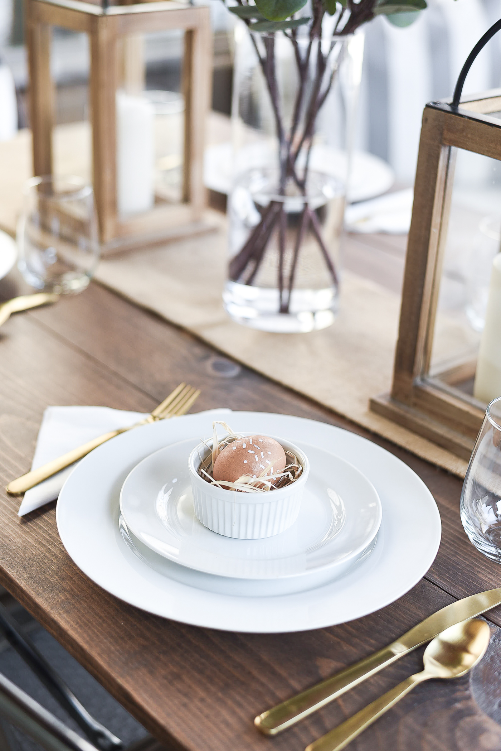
Of the white dinner plate near (236, 610) and the white cloth napkin near (67, 438), which one is farther from the camera? the white cloth napkin
The glass vase near (290, 175): how long? 279 mm
What size is the white dinner plate near (236, 610) along its longest edge? 244 mm
What's the straight distance from the glass vase near (290, 175) over to the white dinner plate near (236, 610)? 476 mm
Width of the glass vase near (290, 175) please. 103 mm
